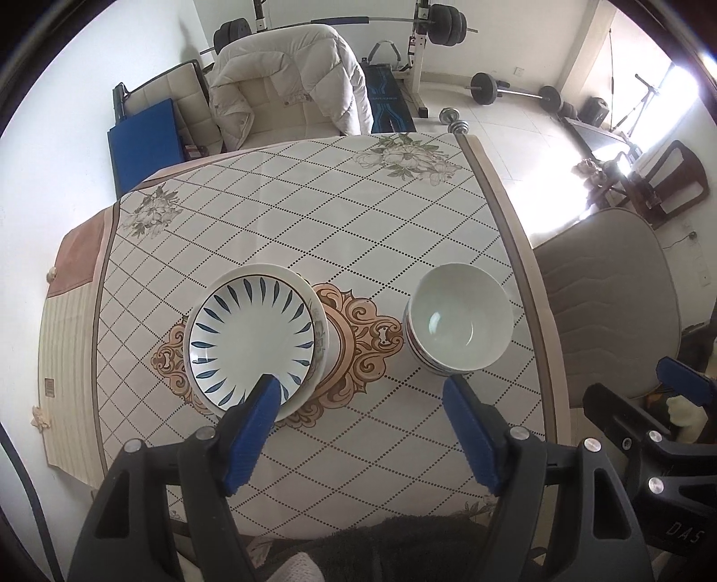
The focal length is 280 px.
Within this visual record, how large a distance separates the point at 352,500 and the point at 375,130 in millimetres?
1523

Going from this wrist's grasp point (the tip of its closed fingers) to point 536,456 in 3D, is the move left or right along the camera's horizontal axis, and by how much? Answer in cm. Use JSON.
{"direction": "right", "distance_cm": 5.1}

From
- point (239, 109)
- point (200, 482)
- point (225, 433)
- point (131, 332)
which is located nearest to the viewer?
point (200, 482)

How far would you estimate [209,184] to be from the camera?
0.448 m

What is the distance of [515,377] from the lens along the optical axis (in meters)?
0.337

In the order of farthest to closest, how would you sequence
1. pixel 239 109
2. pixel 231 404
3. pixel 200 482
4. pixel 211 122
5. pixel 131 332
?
1. pixel 211 122
2. pixel 239 109
3. pixel 131 332
4. pixel 231 404
5. pixel 200 482

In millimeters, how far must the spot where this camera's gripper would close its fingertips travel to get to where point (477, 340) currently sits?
200

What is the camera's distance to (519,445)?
2.54 inches

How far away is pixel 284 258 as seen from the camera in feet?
1.294

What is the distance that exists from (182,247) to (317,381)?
0.346m

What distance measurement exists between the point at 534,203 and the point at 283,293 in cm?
155.8

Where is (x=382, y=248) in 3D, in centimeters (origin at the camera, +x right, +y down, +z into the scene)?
(3.2, -8.1, 39.7)

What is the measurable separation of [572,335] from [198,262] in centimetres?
76.0

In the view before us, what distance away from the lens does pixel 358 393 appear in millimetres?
338

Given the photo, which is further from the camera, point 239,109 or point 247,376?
point 239,109

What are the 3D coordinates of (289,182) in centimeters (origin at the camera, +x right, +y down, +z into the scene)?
(-12.4, -21.3, 43.9)

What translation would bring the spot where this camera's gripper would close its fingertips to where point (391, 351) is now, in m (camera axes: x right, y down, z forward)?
(0.041, 0.027, 0.223)

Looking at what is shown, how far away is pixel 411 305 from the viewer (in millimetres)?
267

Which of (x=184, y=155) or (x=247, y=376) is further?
(x=184, y=155)

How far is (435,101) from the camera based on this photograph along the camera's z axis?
5.137 feet

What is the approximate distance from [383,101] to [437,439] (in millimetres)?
1681

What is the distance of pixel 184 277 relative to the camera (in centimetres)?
39.0

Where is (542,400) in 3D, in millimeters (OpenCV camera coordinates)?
(270, 144, 324)

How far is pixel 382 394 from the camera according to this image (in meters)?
0.337

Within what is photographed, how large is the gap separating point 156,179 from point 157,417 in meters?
0.518

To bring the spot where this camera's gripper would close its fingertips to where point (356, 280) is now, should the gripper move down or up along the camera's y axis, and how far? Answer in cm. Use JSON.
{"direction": "up", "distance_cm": 6.7}

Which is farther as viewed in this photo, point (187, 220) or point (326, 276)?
point (187, 220)
